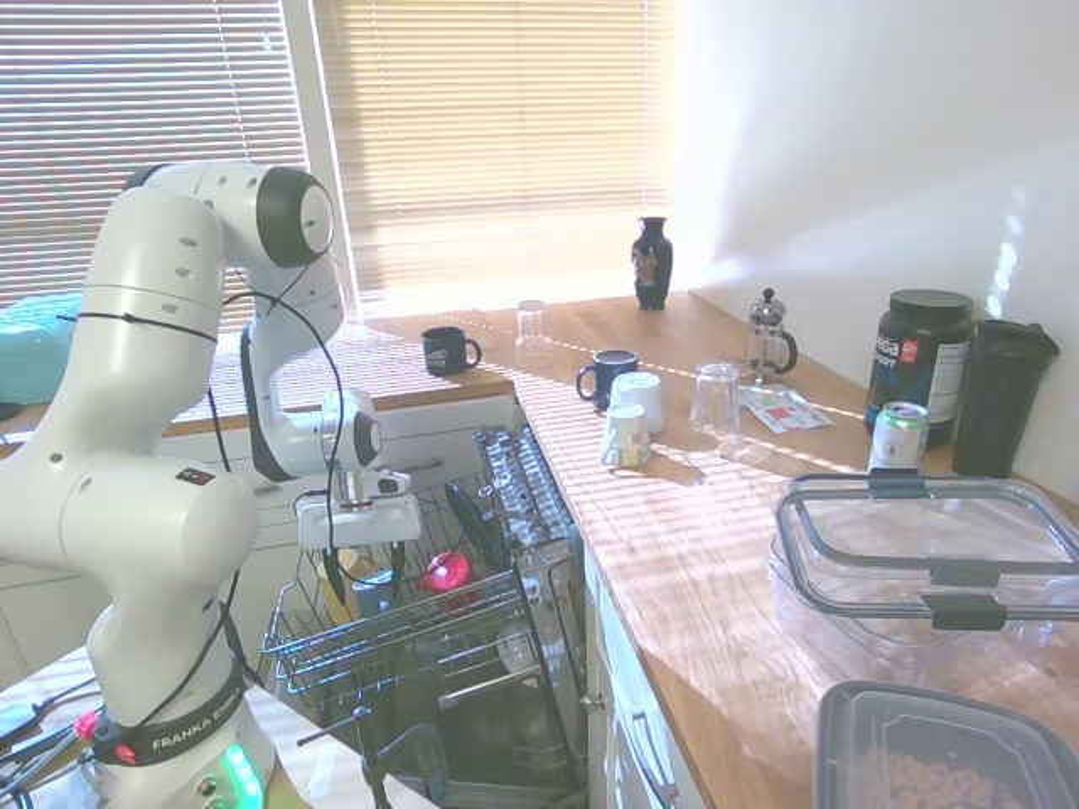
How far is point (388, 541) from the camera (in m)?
1.081
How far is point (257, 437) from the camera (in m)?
0.936
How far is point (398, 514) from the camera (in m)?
1.074
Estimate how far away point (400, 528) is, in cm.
107.4
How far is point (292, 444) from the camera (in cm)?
94.8
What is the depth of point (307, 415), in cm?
97.7
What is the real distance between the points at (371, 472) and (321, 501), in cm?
9.9
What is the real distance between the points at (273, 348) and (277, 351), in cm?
0.6
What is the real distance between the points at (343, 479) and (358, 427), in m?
0.127
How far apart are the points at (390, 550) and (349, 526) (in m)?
0.076
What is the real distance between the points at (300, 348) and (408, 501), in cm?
33.2
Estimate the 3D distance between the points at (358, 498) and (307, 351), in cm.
29.0
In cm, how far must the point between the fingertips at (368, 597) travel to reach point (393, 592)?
4.7
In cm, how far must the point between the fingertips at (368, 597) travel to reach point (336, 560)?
8.2
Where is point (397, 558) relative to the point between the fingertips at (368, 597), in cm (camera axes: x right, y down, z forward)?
5.0, -6.7, -1.2
